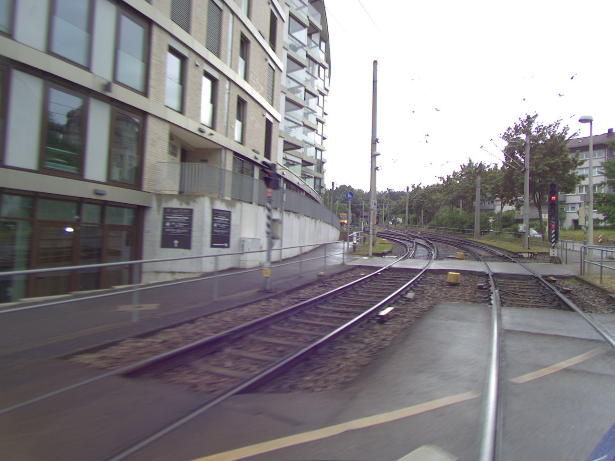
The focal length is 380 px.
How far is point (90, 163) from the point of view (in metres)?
10.9

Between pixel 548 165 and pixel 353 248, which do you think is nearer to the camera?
pixel 353 248

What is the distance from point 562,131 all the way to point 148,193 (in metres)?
28.1

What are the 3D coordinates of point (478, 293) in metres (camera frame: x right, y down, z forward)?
(4.43, 1.56, 9.68)

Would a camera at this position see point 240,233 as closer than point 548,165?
Yes

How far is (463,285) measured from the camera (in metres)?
10.8

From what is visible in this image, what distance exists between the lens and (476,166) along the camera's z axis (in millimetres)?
47960

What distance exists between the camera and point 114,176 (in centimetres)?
1253

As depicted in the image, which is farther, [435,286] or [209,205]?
[209,205]

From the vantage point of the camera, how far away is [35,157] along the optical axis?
9.71 m

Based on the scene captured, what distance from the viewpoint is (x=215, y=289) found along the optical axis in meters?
9.50

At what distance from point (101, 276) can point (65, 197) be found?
387 cm

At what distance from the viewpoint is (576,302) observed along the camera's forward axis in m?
8.16

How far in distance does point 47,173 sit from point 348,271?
9.13 meters

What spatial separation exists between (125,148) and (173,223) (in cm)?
403

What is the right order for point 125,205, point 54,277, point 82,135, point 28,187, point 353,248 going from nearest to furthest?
point 28,187 → point 82,135 → point 125,205 → point 54,277 → point 353,248

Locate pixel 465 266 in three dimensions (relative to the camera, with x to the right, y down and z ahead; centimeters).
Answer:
(591, 130, 1397)

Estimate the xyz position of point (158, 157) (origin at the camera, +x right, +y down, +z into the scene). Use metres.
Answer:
(-4.91, -2.33, 12.85)

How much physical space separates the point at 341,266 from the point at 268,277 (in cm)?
374

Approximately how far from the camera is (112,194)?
11288 millimetres

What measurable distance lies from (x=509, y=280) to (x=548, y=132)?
23390 mm

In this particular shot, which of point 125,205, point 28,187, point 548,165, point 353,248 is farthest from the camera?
point 548,165

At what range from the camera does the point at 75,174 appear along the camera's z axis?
1051 centimetres
